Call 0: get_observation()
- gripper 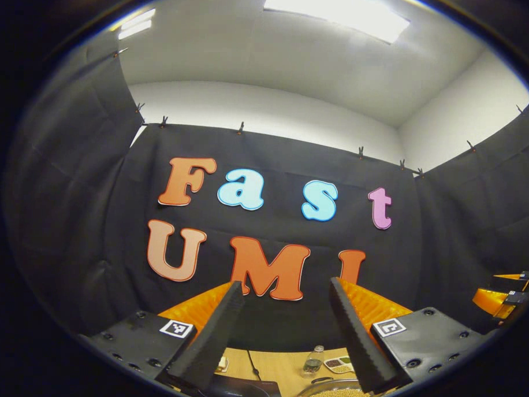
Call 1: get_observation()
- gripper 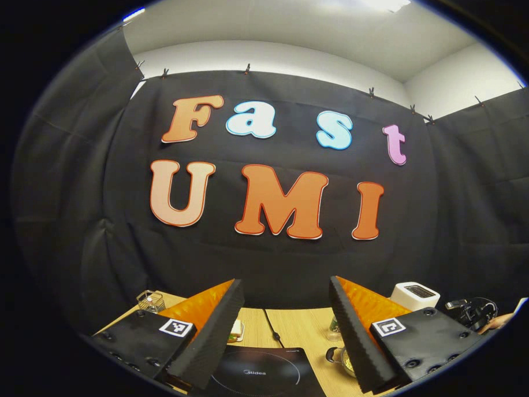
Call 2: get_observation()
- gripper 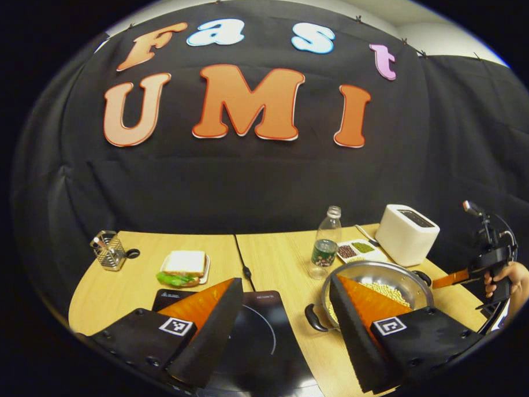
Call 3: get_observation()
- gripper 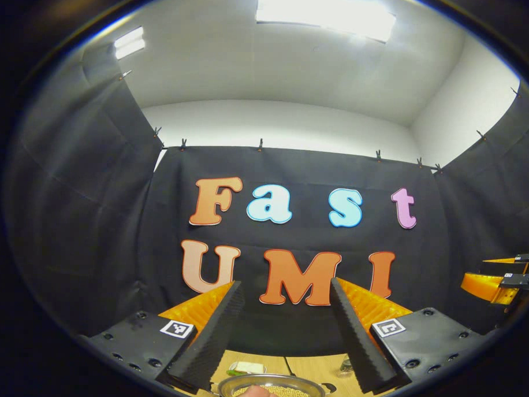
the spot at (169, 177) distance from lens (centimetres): 114.0
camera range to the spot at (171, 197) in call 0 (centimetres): 86.3
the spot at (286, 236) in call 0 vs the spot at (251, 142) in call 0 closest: spot at (286, 236) in call 0
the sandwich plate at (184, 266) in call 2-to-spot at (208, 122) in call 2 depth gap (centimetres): 13.0
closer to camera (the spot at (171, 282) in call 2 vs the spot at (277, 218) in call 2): spot at (171, 282) in call 2
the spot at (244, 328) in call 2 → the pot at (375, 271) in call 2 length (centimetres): 34.7
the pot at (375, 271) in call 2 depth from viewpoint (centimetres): 37.5
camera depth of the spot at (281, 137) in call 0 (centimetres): 116.6
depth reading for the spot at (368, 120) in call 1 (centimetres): 82.3
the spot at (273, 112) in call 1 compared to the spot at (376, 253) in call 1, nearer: spot at (376, 253) in call 1
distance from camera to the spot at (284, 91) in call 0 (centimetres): 253.0
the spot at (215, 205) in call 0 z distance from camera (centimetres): 87.1
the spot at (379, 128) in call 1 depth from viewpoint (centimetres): 81.1
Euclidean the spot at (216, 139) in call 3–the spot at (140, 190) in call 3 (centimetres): 175.1
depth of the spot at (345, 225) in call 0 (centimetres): 83.0
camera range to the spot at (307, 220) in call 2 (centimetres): 73.1
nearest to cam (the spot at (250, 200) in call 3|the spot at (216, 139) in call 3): spot at (250, 200) in call 3
